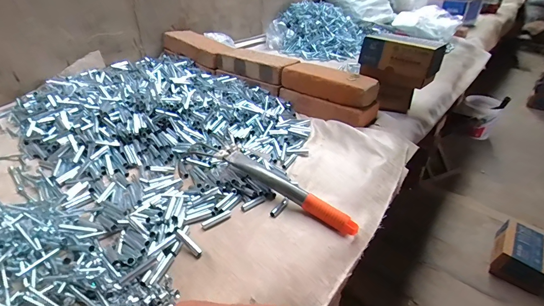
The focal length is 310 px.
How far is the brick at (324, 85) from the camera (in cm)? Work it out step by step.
Endpoints: (281, 72), (377, 95)
Physical size ≈ 24.8 cm
Apparent size = √((377 - 281)² + (95 - 72)²) = 99 px
Depth = focal length × physical size / apparent size = 310 × 24.8 / 99 = 77.7 cm
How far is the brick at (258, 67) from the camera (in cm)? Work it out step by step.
Endpoints: (218, 68), (298, 61)
Physical size ≈ 23.4 cm
Apparent size = √((298 - 218)² + (68 - 61)²) = 80 px
Depth = focal length × physical size / apparent size = 310 × 23.4 / 80 = 90.7 cm
